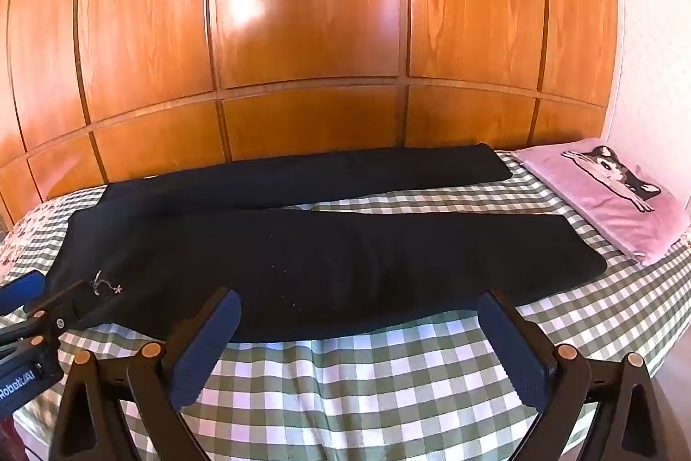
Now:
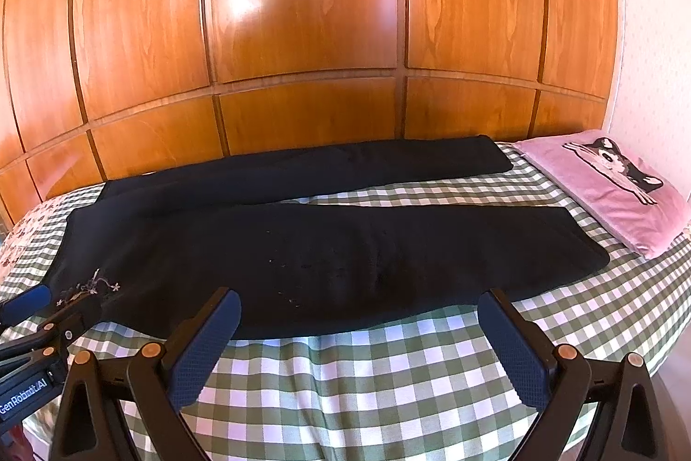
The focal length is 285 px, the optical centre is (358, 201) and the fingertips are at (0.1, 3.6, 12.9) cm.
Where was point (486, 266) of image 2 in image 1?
[485, 273]
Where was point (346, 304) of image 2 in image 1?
[347, 308]
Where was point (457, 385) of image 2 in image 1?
[457, 388]
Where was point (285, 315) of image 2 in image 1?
[287, 319]
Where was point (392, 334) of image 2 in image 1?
[393, 338]
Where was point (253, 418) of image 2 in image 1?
[256, 419]
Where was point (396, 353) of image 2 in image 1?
[397, 356]
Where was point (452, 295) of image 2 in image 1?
[452, 300]
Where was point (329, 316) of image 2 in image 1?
[331, 320]
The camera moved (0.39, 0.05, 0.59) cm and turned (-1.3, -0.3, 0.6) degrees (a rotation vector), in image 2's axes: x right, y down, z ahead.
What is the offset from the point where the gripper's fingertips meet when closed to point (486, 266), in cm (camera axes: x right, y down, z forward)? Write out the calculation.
In image 1: (485, 273)
Lens distortion: too large to triangulate
Depth by eye ~ 28.6 cm
Right of the camera ~ 14.2 cm
Down from the camera ~ 7.2 cm
Offset = (right, down, depth) - fingertips = (14.2, 7.2, 28.6) - (0.1, 3.6, 12.9) = (14.1, 3.6, 15.7) cm
Between the fingers? no
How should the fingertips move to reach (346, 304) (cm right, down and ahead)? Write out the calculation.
In image 1: (347, 308)
Lens distortion: small
Without the rotation = (347, 308) rotated by (1.3, 0.3, -0.6) degrees = (350, 301)
Disparity in x = 350 - 346 = 4 px, too small to triangulate
Depth by eye ~ 25.0 cm
Right of the camera ~ -1.1 cm
Down from the camera ~ 9.5 cm
Offset = (right, down, depth) - fingertips = (-1.1, 9.5, 25.0) - (0.1, 3.6, 12.9) = (-1.2, 5.9, 12.1) cm
Between the fingers? no
